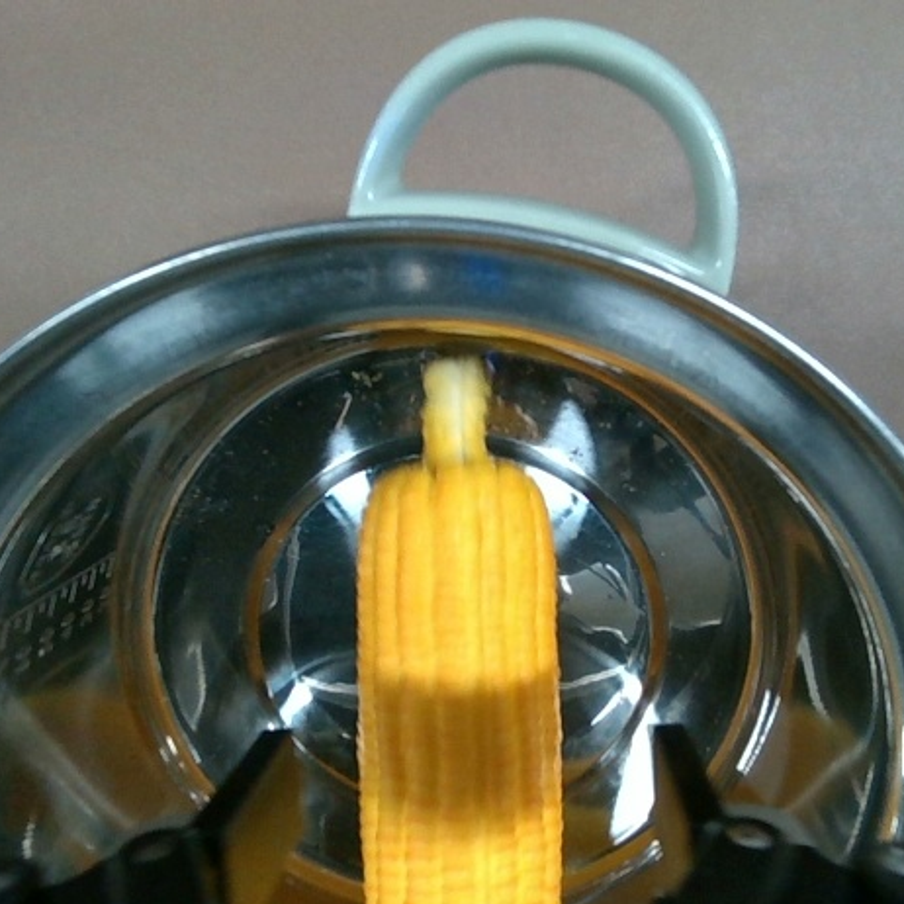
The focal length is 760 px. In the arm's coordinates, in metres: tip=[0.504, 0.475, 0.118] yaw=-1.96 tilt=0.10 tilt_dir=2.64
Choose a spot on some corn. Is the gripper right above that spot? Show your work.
Corn: pixel (458, 734)
Where the gripper would land: (476, 748)
Offset right in the picture ≈ -0.003 m
Offset up in the picture ≈ 0.004 m
Picture right, in the arm's axes = (cos(yaw), sin(yaw)) = (cos(-1.96), sin(-1.96)) = (-0.379, -0.925)
Picture up, in the arm's axes = (-sin(yaw), cos(yaw)) = (0.925, -0.379)
Move = offset right × picture right + offset up × picture up = -0.003 × (-0.379, -0.925) + 0.004 × (0.925, -0.379) = (0.005, 0.001) m
Goal = tip + move = (0.504, 0.475) + (0.005, 0.001) = (0.509, 0.476) m
Distance to move = √(0.005² + 0.001²) = 0.005 m
Lined up (within 0.02 m)? 0.005 < 0.02, so yes
